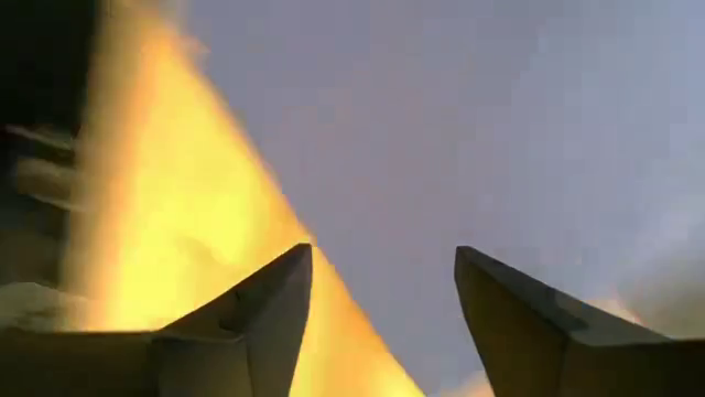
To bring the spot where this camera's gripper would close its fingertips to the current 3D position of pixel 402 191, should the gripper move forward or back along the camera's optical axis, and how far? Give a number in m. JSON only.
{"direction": "forward", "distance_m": 0.061}

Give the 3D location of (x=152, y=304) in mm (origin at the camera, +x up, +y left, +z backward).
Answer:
(-55, 106, -187)

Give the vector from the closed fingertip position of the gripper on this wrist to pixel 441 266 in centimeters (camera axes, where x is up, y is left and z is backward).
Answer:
(-1.3, -3.1, -5.9)

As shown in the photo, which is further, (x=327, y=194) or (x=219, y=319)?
(x=327, y=194)

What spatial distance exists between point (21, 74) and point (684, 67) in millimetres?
330

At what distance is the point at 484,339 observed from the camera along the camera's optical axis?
0.285ft

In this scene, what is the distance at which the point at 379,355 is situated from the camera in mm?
171

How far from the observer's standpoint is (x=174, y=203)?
0.608 feet

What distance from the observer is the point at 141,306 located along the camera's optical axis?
0.188 meters

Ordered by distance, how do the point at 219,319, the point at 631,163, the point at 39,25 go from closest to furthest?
the point at 219,319 < the point at 631,163 < the point at 39,25

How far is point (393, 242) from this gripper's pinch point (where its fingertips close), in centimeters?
6.2

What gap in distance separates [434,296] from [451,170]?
60 millimetres

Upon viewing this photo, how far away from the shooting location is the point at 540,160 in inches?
6.31

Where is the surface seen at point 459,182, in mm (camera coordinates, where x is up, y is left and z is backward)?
(8, -50, -166)

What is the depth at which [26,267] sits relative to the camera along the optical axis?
0.196m

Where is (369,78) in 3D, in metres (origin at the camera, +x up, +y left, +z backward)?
(0.058, -0.008, -0.172)

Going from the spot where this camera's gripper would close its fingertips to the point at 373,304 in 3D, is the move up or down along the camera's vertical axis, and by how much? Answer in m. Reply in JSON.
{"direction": "down", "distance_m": 0.032}

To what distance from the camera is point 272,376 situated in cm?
7.1

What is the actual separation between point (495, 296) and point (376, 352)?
10.6cm

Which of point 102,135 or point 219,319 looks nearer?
point 219,319

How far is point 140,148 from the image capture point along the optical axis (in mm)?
188

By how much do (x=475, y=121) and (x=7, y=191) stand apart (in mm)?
253

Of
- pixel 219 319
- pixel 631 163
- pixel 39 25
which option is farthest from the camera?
pixel 39 25

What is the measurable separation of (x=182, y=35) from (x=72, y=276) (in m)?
0.143

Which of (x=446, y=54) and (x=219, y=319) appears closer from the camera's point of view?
(x=219, y=319)

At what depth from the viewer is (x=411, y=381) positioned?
170 mm

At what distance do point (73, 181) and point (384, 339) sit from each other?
186 millimetres
